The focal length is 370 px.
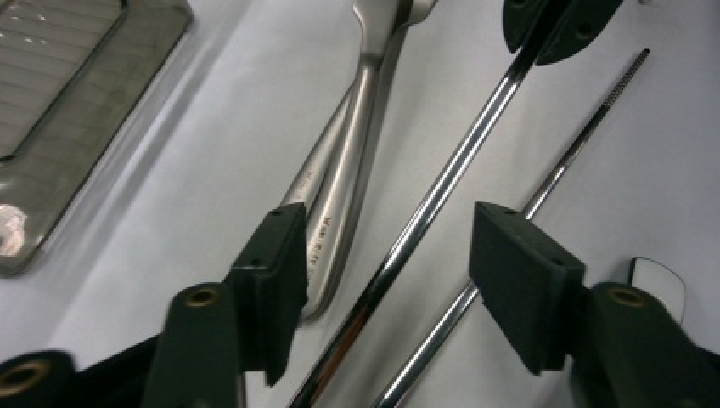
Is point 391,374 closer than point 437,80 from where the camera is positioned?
Yes

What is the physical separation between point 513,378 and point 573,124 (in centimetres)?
10.5

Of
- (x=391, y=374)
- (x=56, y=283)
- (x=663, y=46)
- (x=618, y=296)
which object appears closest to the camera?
(x=618, y=296)

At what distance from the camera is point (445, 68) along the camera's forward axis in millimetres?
172

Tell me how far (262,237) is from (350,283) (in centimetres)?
6.0

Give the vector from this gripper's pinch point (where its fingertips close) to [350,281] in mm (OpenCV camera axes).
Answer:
(-13, 21, 22)

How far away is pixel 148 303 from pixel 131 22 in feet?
0.384

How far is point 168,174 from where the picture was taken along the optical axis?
158 millimetres

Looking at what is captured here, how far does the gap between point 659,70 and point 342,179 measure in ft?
0.494

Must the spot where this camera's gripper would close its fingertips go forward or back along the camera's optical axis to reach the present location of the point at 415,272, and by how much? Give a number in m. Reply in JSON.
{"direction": "forward", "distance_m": 0.021}

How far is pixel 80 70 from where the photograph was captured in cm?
14.1

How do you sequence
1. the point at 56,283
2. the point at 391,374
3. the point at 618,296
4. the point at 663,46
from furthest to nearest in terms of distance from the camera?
the point at 663,46 > the point at 56,283 > the point at 391,374 > the point at 618,296

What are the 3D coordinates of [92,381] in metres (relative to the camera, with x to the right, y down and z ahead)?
(-0.042, 0.028, 0.057)

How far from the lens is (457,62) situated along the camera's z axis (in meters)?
0.173

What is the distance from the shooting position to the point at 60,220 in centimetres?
15.0

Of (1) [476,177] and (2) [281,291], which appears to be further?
(1) [476,177]

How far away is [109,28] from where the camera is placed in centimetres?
14.7

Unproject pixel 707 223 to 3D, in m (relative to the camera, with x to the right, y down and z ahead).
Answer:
(0.128, 0.007, 0.135)

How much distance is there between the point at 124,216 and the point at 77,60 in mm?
62

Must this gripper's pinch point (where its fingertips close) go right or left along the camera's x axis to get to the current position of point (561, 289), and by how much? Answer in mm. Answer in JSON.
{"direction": "right", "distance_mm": 25}

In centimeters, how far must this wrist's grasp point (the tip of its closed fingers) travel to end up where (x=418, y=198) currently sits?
3.7

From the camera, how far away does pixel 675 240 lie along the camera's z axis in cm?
13.3

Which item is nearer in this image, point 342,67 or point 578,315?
point 578,315

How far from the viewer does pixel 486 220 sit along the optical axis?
0.088 m

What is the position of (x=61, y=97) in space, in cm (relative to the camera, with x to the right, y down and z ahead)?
(-11.2, -4.0, 13.7)

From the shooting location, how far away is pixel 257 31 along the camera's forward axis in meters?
0.188

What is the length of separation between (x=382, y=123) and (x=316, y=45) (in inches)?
2.25
